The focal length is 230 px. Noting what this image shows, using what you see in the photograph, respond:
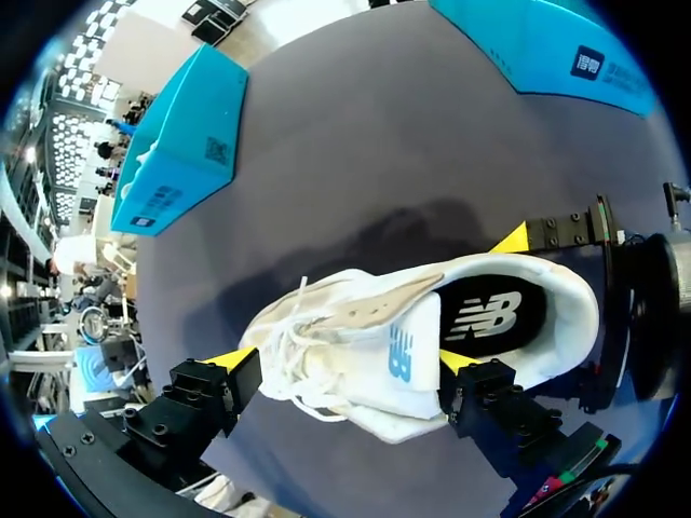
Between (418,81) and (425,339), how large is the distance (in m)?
0.277

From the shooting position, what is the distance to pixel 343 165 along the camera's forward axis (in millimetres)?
230

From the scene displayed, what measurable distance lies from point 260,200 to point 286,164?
5.7 centimetres

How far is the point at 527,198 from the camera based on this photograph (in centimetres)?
15.3

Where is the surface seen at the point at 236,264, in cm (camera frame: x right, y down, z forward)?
(-14.5, 0.1, 28.8)

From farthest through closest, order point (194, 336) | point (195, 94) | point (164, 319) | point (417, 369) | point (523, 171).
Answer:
point (164, 319), point (194, 336), point (195, 94), point (523, 171), point (417, 369)

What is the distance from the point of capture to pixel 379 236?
21.1 centimetres

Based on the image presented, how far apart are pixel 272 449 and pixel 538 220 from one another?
0.425 meters

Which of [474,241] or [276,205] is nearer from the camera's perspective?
[474,241]

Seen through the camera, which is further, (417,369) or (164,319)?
(164,319)

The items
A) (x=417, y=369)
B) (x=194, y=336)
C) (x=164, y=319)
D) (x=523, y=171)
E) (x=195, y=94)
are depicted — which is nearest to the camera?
(x=417, y=369)

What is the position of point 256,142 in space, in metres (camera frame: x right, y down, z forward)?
(-0.131, -0.183, 0.291)

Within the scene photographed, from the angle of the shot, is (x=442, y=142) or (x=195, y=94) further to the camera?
(x=195, y=94)

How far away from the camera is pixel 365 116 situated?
222 mm

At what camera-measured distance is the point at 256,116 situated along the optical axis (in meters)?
0.300

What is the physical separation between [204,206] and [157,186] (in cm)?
10.1

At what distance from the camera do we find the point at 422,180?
19.6cm

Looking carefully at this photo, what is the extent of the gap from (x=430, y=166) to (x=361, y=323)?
6.68 inches

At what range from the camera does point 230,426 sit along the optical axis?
66mm

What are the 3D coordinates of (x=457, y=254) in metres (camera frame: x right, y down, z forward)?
(0.099, -0.009, 0.182)

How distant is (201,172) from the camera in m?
0.259

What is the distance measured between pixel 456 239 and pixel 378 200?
0.269 ft

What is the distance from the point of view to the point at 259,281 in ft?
0.882
